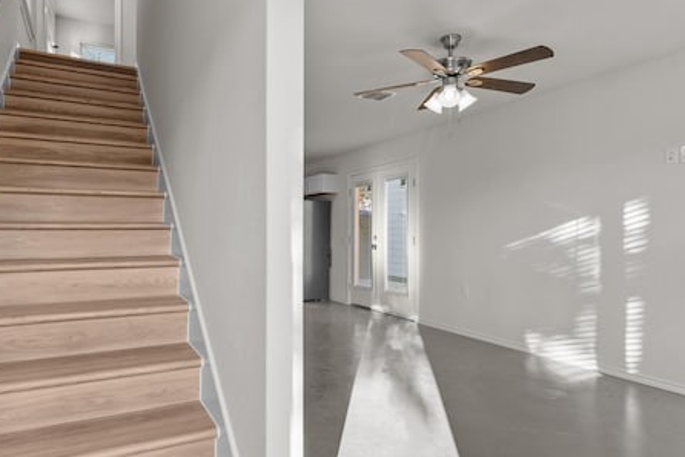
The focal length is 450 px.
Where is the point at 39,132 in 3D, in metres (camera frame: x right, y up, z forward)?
(-1.85, 0.58, 2.56)

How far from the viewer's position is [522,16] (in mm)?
2925

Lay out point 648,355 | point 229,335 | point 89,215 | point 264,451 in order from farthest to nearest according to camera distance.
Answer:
point 648,355
point 89,215
point 229,335
point 264,451

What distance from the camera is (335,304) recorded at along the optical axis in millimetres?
7287

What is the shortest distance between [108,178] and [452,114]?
311cm

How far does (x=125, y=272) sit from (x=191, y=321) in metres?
0.41

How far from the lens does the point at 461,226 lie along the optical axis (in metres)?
5.38

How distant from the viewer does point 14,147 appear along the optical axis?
2359 millimetres

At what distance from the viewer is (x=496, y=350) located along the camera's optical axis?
4622 millimetres

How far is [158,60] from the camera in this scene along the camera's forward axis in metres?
2.98

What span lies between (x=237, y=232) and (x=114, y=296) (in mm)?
880

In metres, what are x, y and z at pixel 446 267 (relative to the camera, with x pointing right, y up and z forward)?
(1.22, -0.48, 5.54)

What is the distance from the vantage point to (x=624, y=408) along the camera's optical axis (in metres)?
3.16

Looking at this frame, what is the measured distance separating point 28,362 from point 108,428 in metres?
0.42

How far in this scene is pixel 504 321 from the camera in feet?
15.8

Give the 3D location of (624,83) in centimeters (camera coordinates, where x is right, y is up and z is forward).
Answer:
(225, 117, 390)

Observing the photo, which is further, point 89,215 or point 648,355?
point 648,355

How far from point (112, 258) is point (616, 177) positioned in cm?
386

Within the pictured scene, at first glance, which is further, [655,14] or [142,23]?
[142,23]

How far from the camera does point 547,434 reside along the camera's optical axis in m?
2.67

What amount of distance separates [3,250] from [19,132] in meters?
0.97

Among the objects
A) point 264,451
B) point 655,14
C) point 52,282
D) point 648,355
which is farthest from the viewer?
point 648,355

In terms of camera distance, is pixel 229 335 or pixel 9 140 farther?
pixel 9 140
